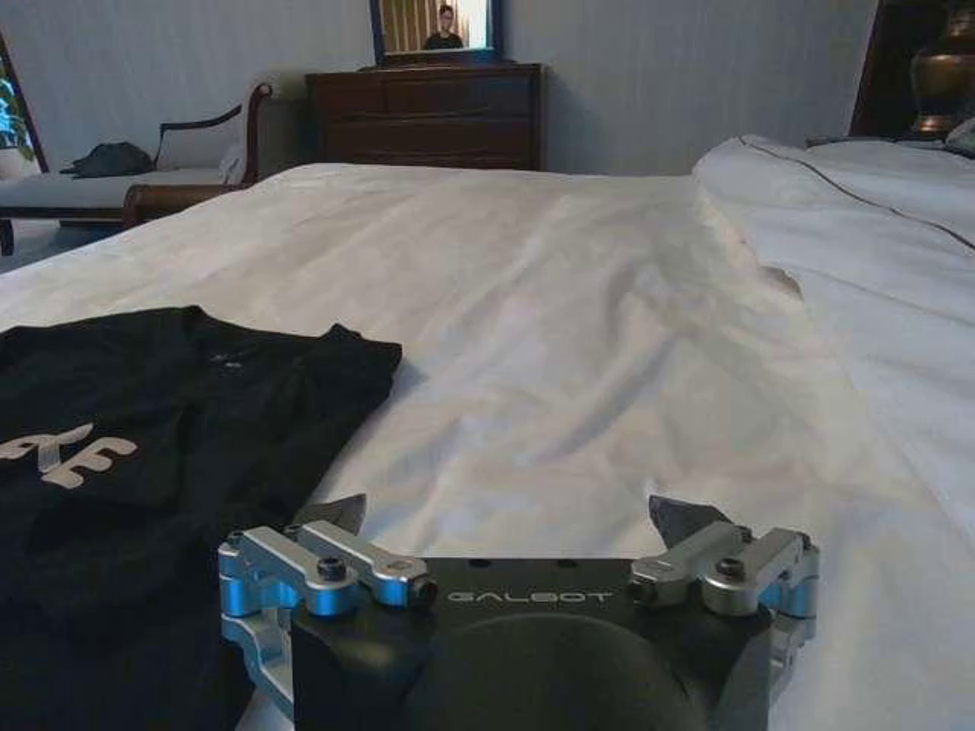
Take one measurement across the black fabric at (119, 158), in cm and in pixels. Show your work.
Actual span ~ 42.8 cm
Edge pixels: (73, 161), (149, 157)
Span in pixels = sqrt((149 - 73)**2 + (161 - 157)**2) = 76 px
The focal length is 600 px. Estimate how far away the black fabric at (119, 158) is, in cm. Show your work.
Distance from the camera = focal length * actual span / span in pixels = 600 * 42.8 / 76 = 337.9 cm
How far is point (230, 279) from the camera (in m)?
0.732
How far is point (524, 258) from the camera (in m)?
0.748
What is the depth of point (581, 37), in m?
3.077
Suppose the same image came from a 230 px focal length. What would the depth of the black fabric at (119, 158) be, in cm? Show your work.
Distance from the camera = focal length * actual span / span in pixels = 230 * 42.8 / 76 = 129.5 cm
